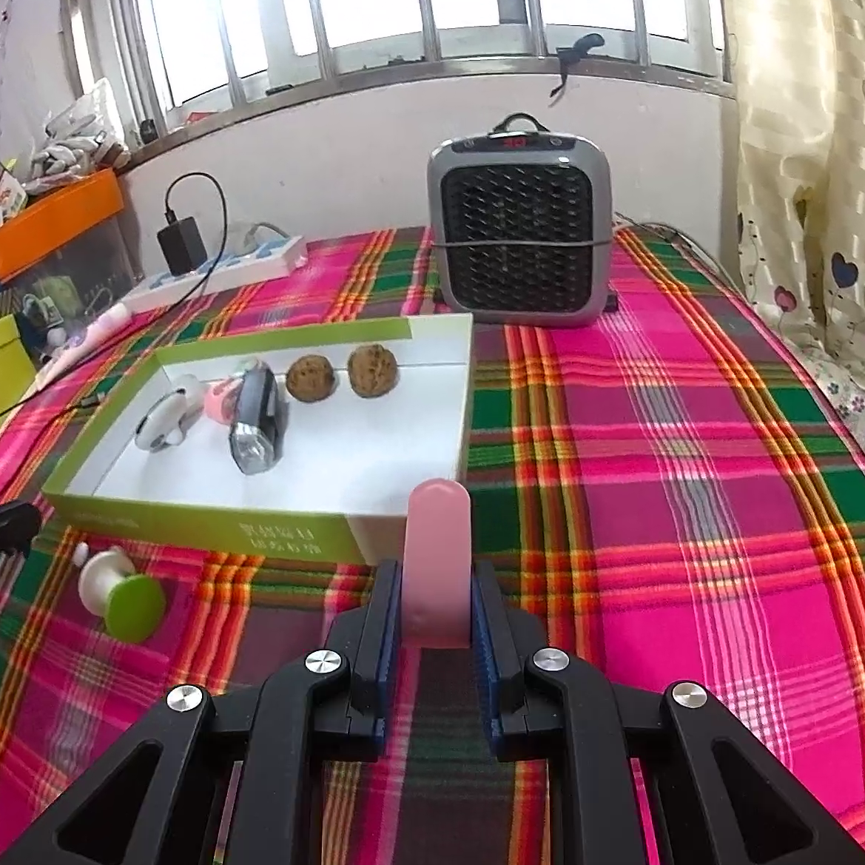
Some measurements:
For the plaid cloth near (669, 491) to get to the grey heater, it must be dragged across the image to the left.
To place the pink clip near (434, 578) at the plaid cloth near (669, 491), the robot would have to move it horizontally to the right in the image.
the pink clip is the destination; in depth from the camera, the plaid cloth near (669, 491) goes closer
Distance to the camera of the pink clip, compared with the grey heater: closer.
